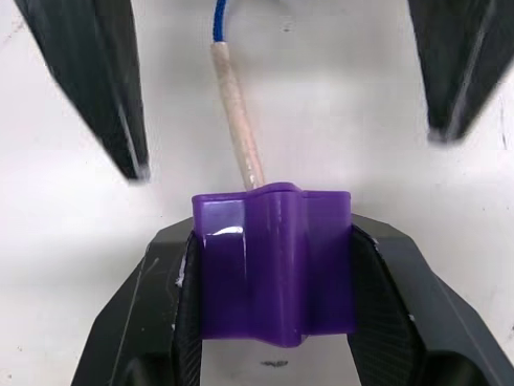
> Can you estimate how wide the purple block located at x=272, y=262 actually is?
0.029m
> What is the distance between the camera and the purple block located at x=272, y=262?
0.076m
